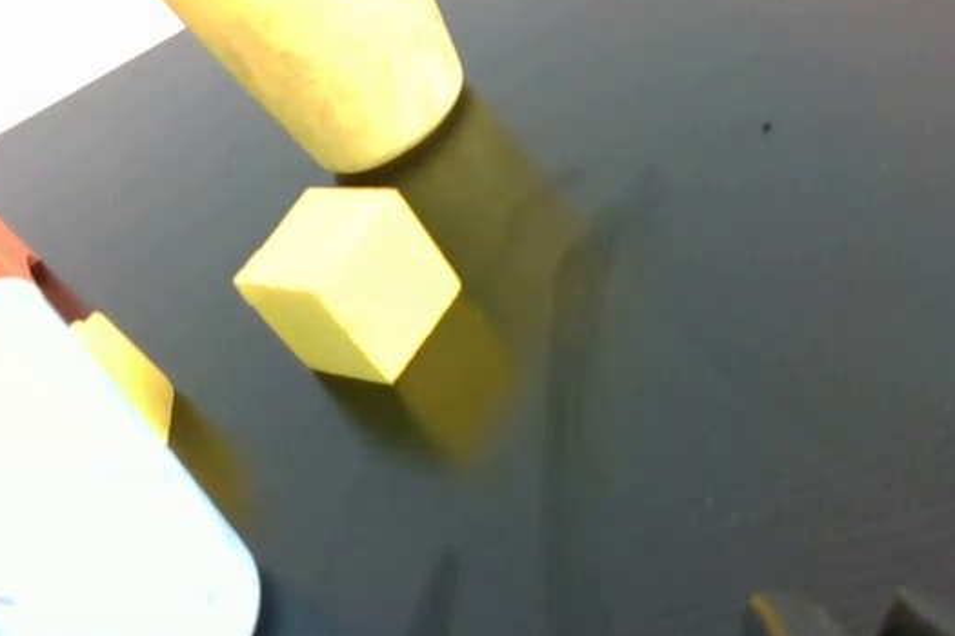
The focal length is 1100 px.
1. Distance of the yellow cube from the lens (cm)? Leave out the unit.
22.9
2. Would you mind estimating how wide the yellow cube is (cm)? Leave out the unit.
4.2
